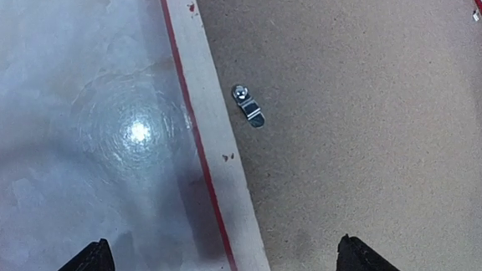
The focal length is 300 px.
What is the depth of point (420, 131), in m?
0.162
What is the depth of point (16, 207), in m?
0.125
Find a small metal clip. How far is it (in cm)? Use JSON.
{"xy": [246, 103], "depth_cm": 14.6}
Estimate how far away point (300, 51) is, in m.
0.158
